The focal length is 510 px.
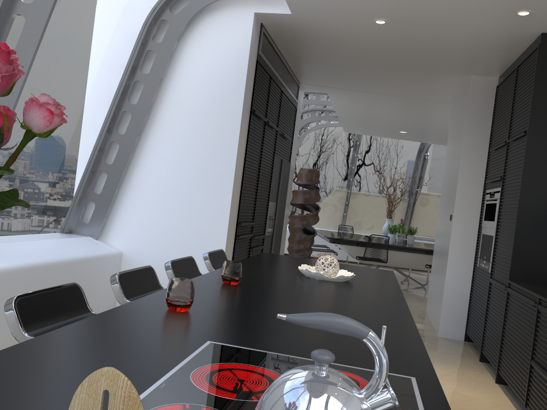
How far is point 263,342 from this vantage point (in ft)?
4.84

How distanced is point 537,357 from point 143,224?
334 centimetres

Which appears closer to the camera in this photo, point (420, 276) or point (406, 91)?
point (406, 91)

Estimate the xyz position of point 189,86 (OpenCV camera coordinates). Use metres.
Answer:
(-0.76, -1.08, 4.63)

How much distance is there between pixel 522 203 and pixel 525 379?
141 cm

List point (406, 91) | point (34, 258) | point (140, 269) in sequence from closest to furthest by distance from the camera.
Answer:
point (140, 269) < point (34, 258) < point (406, 91)

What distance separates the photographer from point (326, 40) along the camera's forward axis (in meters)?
5.02

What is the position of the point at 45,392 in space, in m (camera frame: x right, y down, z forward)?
(-0.43, 0.35, 0.96)

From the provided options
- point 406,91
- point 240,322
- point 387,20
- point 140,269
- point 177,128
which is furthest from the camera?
point 406,91

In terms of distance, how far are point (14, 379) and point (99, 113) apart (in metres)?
3.79

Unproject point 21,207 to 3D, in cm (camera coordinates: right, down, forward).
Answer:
(-198, 2, 403)

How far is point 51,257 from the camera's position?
3.80m

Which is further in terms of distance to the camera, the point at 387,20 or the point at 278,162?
the point at 278,162

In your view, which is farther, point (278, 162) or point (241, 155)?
point (278, 162)

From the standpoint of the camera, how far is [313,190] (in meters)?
7.77

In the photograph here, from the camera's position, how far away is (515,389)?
3.71 meters

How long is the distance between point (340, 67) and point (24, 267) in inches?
158

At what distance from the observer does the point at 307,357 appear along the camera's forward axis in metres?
1.39

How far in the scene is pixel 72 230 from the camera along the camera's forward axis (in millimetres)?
4752

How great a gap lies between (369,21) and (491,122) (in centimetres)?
205

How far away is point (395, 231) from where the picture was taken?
380 inches

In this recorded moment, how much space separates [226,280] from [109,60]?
9.04 feet

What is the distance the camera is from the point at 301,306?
2.08 m
